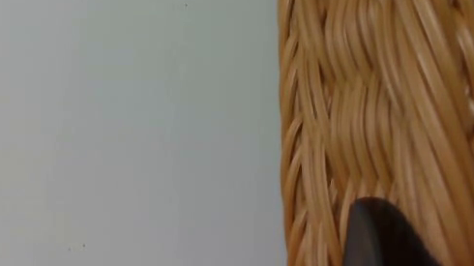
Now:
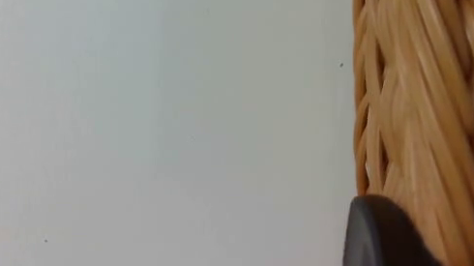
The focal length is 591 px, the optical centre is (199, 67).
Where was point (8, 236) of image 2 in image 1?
out of view
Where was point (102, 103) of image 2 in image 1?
out of view
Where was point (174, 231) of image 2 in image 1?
out of view
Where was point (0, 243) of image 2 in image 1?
out of view
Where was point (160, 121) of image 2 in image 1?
out of view
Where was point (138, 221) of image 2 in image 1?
out of view
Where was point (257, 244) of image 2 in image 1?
out of view
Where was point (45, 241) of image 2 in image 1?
out of view
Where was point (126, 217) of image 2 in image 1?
out of view
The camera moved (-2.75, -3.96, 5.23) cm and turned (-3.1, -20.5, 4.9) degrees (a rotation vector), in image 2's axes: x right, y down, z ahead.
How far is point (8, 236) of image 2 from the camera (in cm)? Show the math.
In image 1: out of view, so can't triangulate
Estimated depth ≈ 17.1 cm
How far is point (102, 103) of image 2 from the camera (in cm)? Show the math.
In image 1: out of view, so can't triangulate
Estimated depth ≈ 18.0 cm
